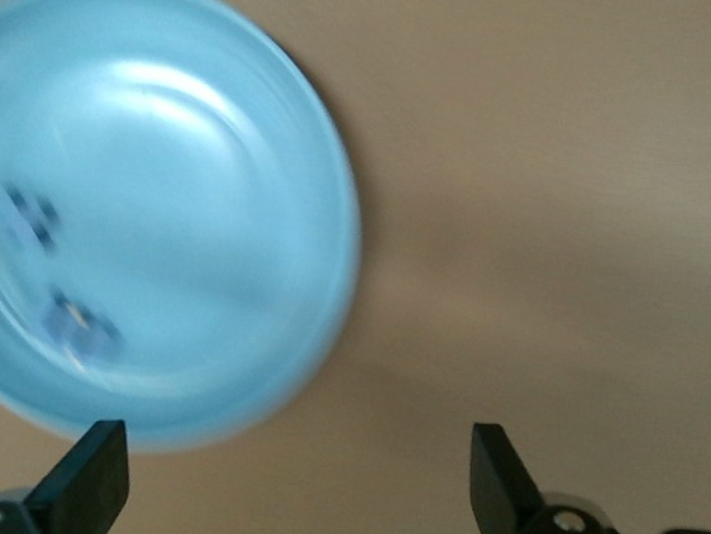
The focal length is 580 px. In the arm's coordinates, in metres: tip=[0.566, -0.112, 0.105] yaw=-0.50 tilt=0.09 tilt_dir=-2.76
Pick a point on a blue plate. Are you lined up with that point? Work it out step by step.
Blue plate: at (122, 199)
Spot straight below the gripper: (321, 351)
Offset right in the picture: about -0.091 m
Offset up in the picture: about 0.064 m
Picture right, in the arm's axes = (cos(yaw), sin(yaw)) = (cos(-0.50), sin(-0.50)) = (0.878, -0.479)
Picture up, in the arm's axes = (-sin(yaw), cos(yaw)) = (0.479, 0.878)
Move = offset right * picture right + offset up * picture up = -0.091 * (0.878, -0.479) + 0.064 * (0.479, 0.878) = (-0.049, 0.100) m
Target = tip + move = (0.566, -0.112) + (-0.049, 0.100) = (0.517, -0.012) m
Distance to move = sqrt((-0.049)^2 + 0.100^2) = 0.111 m
Lined up (within 0.02 m)? 0.111 >= 0.02, so no
